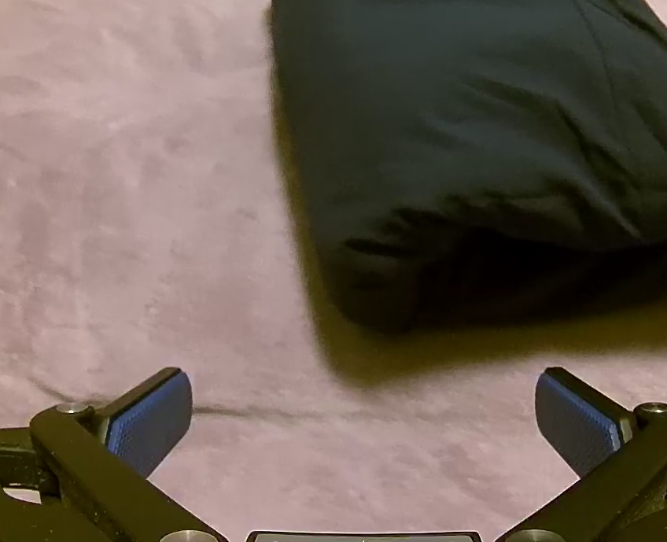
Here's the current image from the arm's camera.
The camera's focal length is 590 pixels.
Pixel (506, 293) is at a depth of 27 cm.
The depth of pixel (464, 466) is 26 cm.
Pixel (506, 293) and pixel (498, 369) sit about 4 cm from each other.
The z-distance from the camera to pixel (414, 125) is 24 cm.
In the depth comparison of pixel (498, 369) and pixel (14, 141), the closer one is pixel (498, 369).
Straight-line distance, pixel (478, 28) to pixel (14, 141): 33 cm.
Pixel (478, 28) is at a depth of 26 cm.
